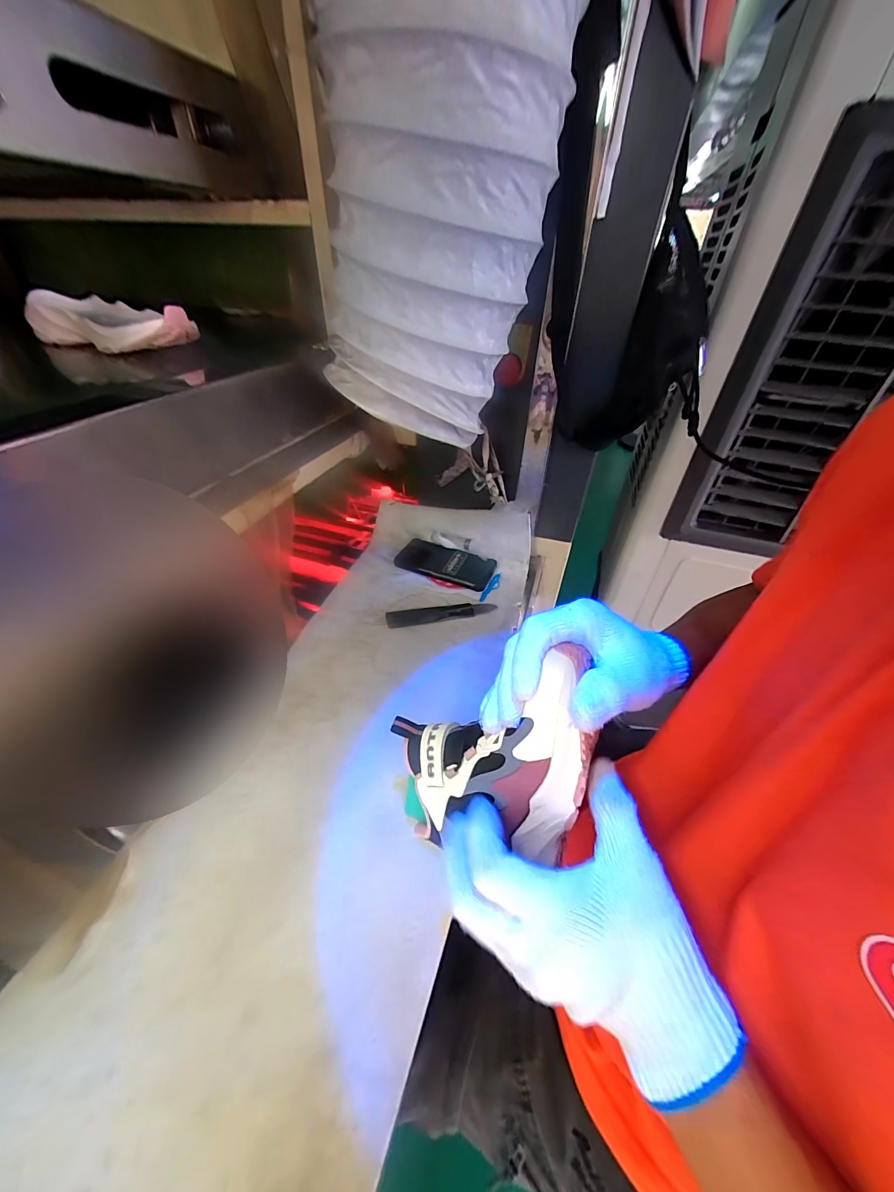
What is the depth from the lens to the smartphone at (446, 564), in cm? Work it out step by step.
Edges: (398, 552), (498, 579)
Actual size across the view ~ 17.5 cm
Size in the image = sqrt((498 - 398)**2 + (579 - 552)**2) = 104 px
Focal length ~ 400 px
Distance = focal length * actual size / size in the image = 400 * 17.5 / 104 = 67.3 cm
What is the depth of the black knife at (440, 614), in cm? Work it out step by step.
Edges: (385, 621), (496, 608)
Actual size across the view ~ 16.7 cm
Size in the image = sqrt((496 - 385)**2 + (621 - 608)**2) = 112 px
Distance = focal length * actual size / size in the image = 400 * 16.7 / 112 = 59.6 cm
